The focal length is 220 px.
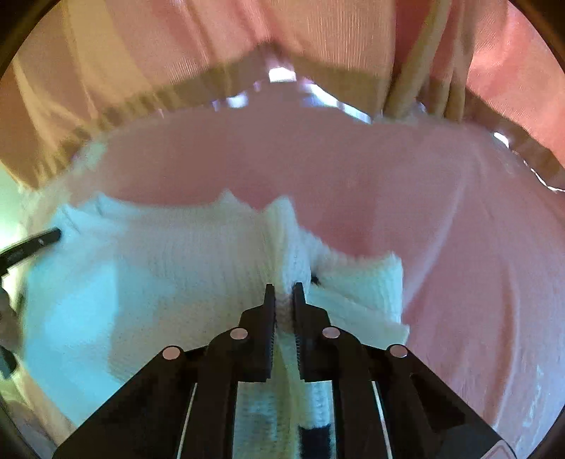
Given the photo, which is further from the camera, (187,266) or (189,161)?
(189,161)

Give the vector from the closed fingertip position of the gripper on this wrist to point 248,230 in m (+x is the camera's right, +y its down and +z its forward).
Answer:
(-0.027, -0.038, 0.026)

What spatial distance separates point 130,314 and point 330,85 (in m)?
0.352

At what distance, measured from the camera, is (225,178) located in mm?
217

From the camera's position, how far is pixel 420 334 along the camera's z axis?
126 millimetres

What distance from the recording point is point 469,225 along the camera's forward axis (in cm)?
16.7

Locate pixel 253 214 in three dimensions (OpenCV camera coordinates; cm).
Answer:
(-2.5, -1.5, 16.9)

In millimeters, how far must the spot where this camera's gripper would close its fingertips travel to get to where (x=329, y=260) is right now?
35

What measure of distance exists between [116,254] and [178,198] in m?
0.089

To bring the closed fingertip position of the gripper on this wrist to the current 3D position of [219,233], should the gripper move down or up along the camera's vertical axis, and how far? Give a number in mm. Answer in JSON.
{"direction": "up", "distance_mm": 37}

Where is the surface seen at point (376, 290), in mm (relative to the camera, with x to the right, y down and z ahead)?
(56, 35, 122)

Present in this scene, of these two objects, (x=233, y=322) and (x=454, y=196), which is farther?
(x=454, y=196)

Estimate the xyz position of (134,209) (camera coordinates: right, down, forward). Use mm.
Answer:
(-166, -26, 197)

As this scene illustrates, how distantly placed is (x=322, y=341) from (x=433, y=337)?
0.117m

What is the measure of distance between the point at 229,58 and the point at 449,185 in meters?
0.342

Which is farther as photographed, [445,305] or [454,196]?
[454,196]

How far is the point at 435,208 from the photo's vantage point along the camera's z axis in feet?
0.590

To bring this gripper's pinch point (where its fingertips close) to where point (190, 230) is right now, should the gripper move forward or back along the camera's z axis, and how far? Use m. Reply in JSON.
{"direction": "forward", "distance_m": 0.035}

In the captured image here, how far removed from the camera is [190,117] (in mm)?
291

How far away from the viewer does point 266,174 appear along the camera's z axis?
21.5 cm

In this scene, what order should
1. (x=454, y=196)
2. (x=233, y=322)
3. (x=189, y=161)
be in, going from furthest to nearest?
(x=189, y=161) > (x=454, y=196) > (x=233, y=322)

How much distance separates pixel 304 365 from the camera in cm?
6.8

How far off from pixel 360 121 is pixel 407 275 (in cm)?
21.4

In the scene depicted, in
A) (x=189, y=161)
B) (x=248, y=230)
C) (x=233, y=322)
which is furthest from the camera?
(x=189, y=161)

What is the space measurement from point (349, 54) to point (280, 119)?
130 mm

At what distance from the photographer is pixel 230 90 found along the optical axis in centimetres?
29.0

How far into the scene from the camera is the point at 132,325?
0.127 meters
